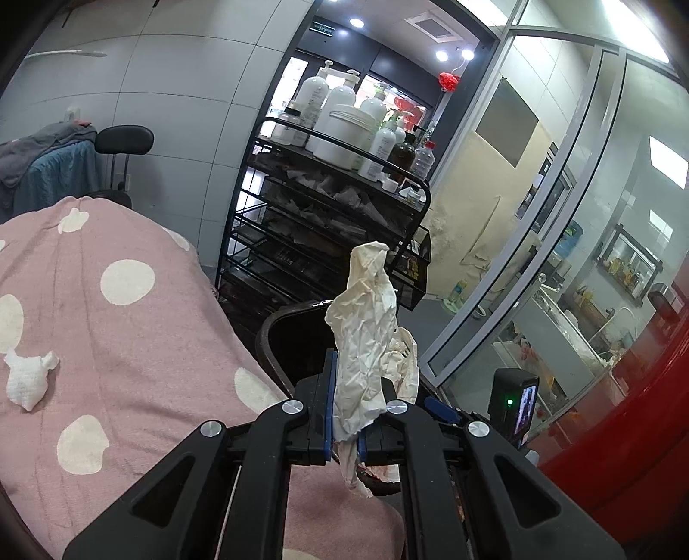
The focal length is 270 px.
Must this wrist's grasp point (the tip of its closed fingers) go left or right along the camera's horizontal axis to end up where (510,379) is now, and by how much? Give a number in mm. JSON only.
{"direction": "right", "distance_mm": 139}

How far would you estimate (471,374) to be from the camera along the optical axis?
110.3 centimetres

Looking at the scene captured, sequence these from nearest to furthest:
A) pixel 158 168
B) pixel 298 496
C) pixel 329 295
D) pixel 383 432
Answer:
1. pixel 383 432
2. pixel 298 496
3. pixel 329 295
4. pixel 158 168

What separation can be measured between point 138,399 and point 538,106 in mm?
2310

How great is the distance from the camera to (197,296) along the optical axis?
0.264 metres

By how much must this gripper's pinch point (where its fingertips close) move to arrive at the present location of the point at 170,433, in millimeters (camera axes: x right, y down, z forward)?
(-125, 68, 6)

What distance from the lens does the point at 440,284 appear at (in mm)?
2025

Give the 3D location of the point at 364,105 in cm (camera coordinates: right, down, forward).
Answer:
(5.1, -49.3, 58.5)

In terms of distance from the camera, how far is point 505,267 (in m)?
0.994

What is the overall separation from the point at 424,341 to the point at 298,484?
1.553 metres

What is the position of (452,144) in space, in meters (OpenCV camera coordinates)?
(0.617, -0.840, 1.276)

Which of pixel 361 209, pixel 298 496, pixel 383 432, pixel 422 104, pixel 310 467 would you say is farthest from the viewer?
pixel 422 104

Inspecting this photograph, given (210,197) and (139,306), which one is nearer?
(139,306)

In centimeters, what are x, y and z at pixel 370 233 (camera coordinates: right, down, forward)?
(6.0, -13.2, 61.9)

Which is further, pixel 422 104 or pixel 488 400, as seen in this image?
pixel 422 104

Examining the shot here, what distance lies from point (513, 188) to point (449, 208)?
0.614 metres

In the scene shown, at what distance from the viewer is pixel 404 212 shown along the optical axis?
0.573 m

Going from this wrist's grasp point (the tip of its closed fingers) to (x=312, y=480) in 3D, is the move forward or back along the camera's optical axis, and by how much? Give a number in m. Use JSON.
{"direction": "forward", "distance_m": 0.033}

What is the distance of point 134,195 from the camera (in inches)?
36.71

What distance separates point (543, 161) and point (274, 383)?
2.318m

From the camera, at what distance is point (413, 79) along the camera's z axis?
330.5 cm

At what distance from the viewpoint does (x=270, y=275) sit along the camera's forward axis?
77.0 centimetres

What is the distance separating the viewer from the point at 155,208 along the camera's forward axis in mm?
1025

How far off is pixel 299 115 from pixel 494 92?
1.326 metres

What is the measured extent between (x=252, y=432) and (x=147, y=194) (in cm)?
139.7

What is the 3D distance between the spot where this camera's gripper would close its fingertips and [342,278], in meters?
0.571

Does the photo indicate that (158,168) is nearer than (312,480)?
No
